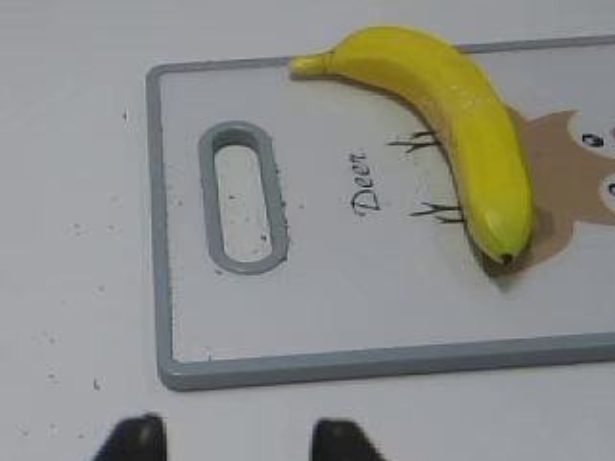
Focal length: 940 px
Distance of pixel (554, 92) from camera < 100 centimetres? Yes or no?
yes
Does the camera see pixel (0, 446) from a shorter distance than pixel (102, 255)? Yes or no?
yes
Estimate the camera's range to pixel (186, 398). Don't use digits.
forty-one centimetres
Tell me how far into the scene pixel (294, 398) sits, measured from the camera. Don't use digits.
forty-one centimetres
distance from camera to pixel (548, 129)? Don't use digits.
fifty-three centimetres
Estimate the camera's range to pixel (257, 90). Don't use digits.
fifty-four centimetres
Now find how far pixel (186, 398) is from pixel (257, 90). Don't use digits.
twenty-one centimetres
